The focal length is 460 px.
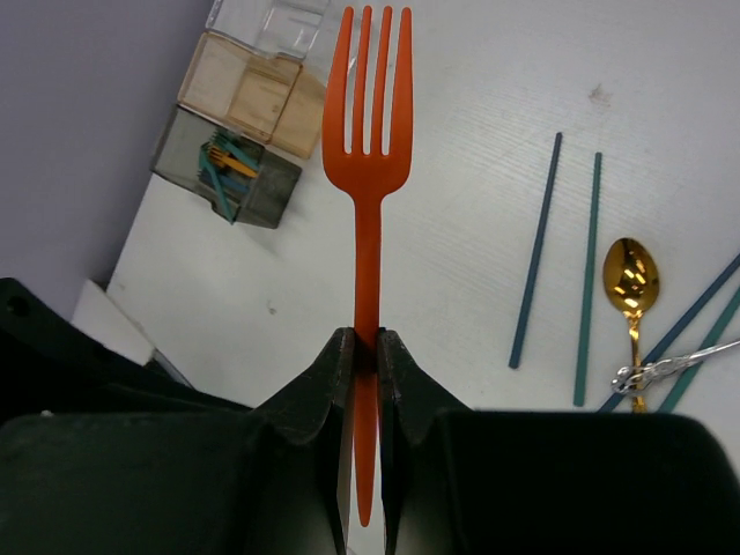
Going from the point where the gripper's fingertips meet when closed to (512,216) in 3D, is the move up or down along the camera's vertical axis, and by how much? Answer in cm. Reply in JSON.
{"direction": "up", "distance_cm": 6.8}

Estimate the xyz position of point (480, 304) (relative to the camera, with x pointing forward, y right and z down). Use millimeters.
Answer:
(373, 94, 24)

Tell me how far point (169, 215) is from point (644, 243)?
1.729 feet

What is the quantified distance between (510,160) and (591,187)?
0.067m

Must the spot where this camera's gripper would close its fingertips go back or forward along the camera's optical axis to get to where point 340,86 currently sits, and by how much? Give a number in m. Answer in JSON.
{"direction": "back", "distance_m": 0.037}

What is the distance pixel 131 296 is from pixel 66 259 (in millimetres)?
108

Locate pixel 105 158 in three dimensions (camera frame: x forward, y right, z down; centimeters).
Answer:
(59.4, -34.2, -15.4)

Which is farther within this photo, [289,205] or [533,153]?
[289,205]

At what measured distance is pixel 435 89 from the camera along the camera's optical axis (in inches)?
16.17

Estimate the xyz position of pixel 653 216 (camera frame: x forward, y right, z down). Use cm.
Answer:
(31.6, 20.2, -4.1)

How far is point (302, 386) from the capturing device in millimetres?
93

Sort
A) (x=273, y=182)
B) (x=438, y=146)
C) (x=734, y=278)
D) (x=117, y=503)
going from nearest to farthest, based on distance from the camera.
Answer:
(x=117, y=503) → (x=734, y=278) → (x=438, y=146) → (x=273, y=182)

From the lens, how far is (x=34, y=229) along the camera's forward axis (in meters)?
0.571

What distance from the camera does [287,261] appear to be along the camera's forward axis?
48.0 centimetres

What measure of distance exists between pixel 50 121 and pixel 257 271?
307 millimetres

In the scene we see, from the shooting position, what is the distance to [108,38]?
1.736ft

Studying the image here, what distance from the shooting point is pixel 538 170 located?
0.359 m

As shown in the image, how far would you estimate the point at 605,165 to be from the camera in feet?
1.099

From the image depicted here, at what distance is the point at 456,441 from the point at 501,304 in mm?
343

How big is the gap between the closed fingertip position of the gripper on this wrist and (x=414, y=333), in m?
0.256

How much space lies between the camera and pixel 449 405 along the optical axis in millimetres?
83

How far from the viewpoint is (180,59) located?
23.56 inches

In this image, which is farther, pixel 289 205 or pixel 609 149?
pixel 289 205

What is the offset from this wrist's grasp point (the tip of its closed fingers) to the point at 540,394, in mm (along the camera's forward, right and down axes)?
(194, 132, 69)

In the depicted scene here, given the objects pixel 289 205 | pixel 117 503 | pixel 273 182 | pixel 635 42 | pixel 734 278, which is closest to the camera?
pixel 117 503

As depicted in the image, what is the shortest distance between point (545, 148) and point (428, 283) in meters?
0.144

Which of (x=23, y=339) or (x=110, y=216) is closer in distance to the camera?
(x=23, y=339)
